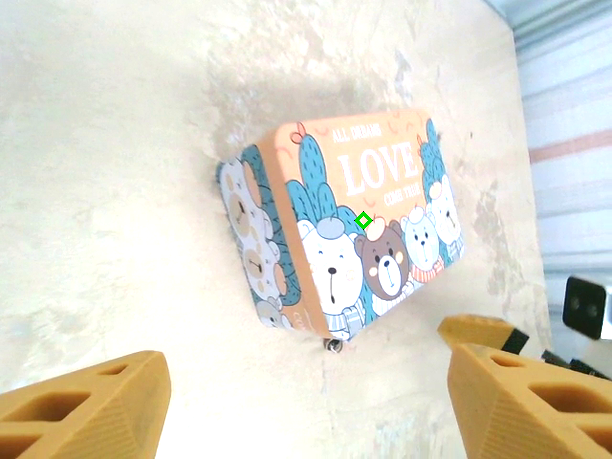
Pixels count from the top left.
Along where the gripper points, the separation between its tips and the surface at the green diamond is 14.8 centimetres.
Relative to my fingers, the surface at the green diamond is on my right.
